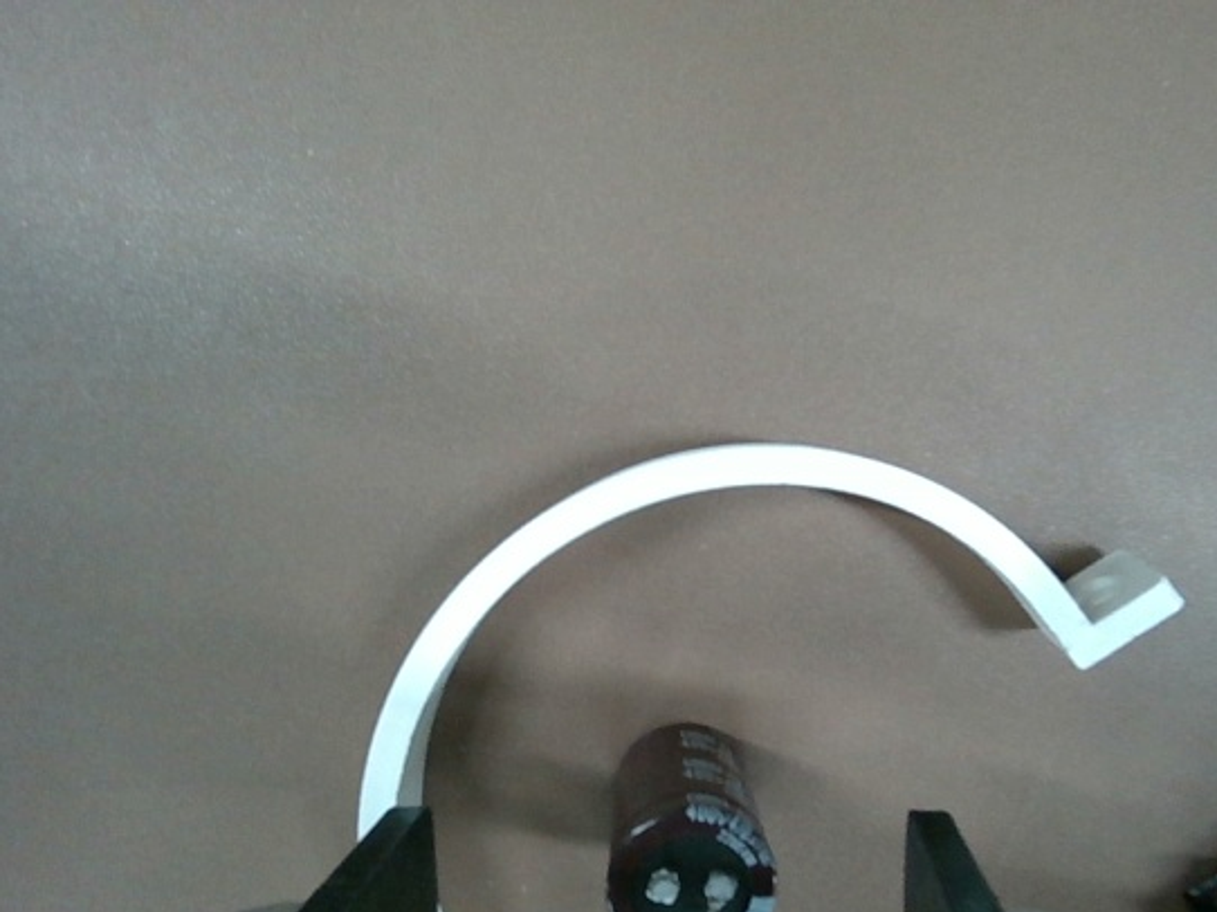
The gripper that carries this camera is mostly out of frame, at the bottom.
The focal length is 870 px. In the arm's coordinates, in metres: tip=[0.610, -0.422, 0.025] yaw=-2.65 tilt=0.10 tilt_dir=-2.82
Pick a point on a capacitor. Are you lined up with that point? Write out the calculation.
Capacitor: at (692, 838)
Spot straight below the gripper: (671, 878)
Offset right in the image ~ 0.003 m
Offset up in the image ~ 0.014 m
Image right, in the arm's axes = (cos(yaw), sin(yaw)) = (cos(-2.65), sin(-2.65)) = (-0.882, -0.472)
Image up, in the arm's axes = (-sin(yaw), cos(yaw)) = (0.472, -0.882)
Move = offset right * image right + offset up * image up = 0.003 * (-0.882, -0.472) + 0.014 * (0.472, -0.882) = (0.004, -0.014) m
New position = tip + move = (0.610, -0.422) + (0.004, -0.014) = (0.614, -0.436) m
Distance to move = sqrt(0.004**2 + (-0.014)**2) = 0.015 m
Lined up (within 0.02 m)? 0.015 < 0.02, so yes
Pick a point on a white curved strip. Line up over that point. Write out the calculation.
White curved strip: at (668, 479)
Spot straight below the gripper: (671, 878)
Offset right in the image ~ 0.002 m
Offset up in the image ~ 0.075 m
Image right, in the arm's axes = (cos(yaw), sin(yaw)) = (cos(-2.65), sin(-2.65)) = (-0.882, -0.472)
Image up, in the arm's axes = (-sin(yaw), cos(yaw)) = (0.472, -0.882)
Move = offset right * image right + offset up * image up = 0.002 * (-0.882, -0.472) + 0.075 * (0.472, -0.882) = (0.034, -0.067) m
New position = tip + move = (0.610, -0.422) + (0.034, -0.067) = (0.644, -0.489) m
Distance to move = sqrt(0.034**2 + (-0.067)**2) = 0.075 m
Lined up to begin with (within 0.02 m)? 0.075 >= 0.02, so no
